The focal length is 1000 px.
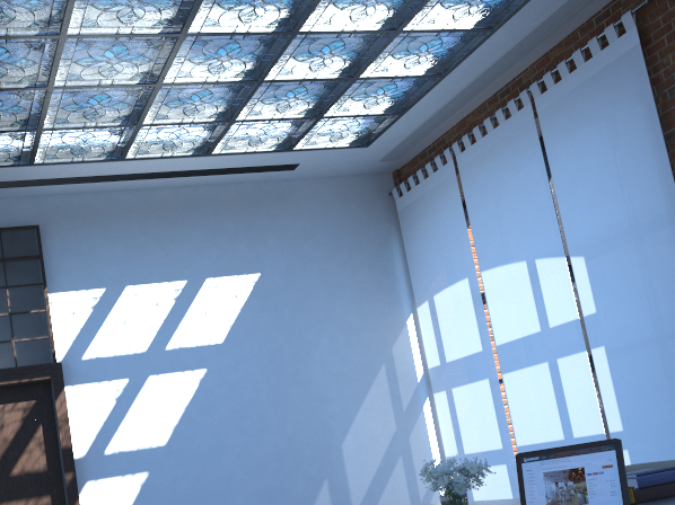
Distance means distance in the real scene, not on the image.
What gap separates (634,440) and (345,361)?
10.6 ft

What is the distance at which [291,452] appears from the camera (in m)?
9.24

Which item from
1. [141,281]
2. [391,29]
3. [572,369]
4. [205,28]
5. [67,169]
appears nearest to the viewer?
[205,28]

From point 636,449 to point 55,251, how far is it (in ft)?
16.9

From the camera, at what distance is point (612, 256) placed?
7.27 m

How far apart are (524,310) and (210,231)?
3067 millimetres

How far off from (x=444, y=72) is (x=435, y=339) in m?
2.83

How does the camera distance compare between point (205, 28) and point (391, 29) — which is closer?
point (205, 28)

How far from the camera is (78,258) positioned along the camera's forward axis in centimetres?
898

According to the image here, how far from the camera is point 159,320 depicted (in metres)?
9.11

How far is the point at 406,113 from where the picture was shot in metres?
8.73

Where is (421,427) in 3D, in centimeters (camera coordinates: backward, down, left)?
(-980, 172, -82)

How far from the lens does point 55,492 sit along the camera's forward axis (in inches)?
331

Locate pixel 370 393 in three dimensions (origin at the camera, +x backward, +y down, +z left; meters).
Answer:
(-9.69, 1.37, -0.32)

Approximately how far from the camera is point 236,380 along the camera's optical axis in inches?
363

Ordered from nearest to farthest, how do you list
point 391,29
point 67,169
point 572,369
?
point 391,29
point 572,369
point 67,169

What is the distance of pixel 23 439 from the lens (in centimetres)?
843

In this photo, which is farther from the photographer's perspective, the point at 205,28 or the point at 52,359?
the point at 52,359

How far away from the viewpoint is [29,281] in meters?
8.71

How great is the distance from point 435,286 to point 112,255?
3063mm

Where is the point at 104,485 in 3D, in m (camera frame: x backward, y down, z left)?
(-8.54, 2.04, 2.03)

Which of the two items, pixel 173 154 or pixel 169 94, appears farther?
pixel 173 154

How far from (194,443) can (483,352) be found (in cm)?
271
